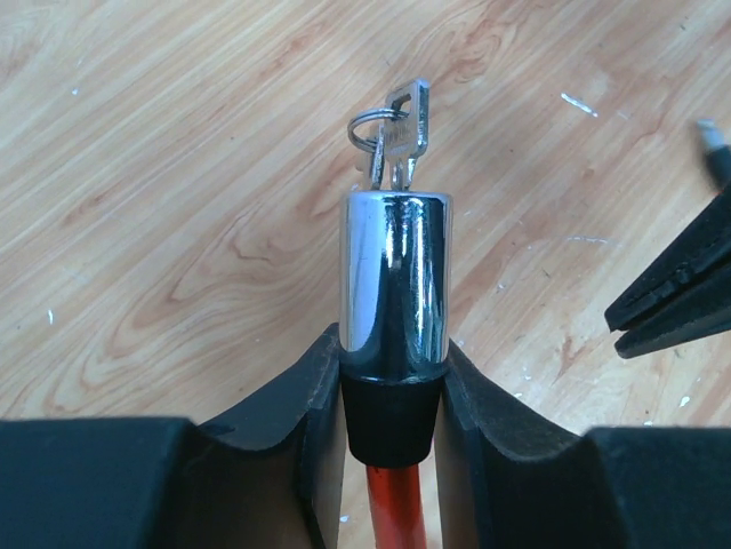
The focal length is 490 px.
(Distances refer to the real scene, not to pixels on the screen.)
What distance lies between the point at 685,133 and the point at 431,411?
0.30 metres

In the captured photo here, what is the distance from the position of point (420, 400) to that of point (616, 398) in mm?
203

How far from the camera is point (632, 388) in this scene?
261mm

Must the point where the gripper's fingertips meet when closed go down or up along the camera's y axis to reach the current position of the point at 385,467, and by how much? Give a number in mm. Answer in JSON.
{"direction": "down", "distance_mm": 22}

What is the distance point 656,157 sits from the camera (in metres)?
0.30

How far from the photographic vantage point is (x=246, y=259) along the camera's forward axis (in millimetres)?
265

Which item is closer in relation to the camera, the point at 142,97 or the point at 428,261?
the point at 428,261

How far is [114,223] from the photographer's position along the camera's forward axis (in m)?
0.27

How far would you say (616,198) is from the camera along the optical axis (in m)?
0.29

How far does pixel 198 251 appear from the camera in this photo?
26.5 cm

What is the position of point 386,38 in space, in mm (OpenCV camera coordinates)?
(14, -147, 307)

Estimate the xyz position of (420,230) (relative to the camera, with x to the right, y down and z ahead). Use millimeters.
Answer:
(11, -9, 101)

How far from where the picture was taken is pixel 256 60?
0.30m

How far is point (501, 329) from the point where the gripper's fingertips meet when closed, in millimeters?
134

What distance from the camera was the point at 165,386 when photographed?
246mm

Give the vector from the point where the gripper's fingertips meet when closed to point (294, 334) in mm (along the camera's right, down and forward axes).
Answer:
(-45, 11, 108)

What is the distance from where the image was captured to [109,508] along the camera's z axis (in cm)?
3.1

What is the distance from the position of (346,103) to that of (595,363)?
20.5cm

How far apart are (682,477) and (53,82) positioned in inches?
13.40

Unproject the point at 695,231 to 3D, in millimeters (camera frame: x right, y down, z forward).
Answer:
(63, -8, 91)

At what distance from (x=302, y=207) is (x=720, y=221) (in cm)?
21.6

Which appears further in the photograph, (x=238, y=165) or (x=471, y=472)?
(x=238, y=165)

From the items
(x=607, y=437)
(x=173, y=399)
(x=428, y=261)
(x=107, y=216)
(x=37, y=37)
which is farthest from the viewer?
(x=37, y=37)

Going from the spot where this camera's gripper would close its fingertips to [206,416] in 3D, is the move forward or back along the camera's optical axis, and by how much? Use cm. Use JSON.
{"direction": "forward", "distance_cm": 9.5}

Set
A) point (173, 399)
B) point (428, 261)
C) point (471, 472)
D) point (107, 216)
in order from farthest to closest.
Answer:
point (107, 216), point (173, 399), point (428, 261), point (471, 472)

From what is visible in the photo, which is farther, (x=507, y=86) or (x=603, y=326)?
(x=507, y=86)

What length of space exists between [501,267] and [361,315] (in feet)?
0.62
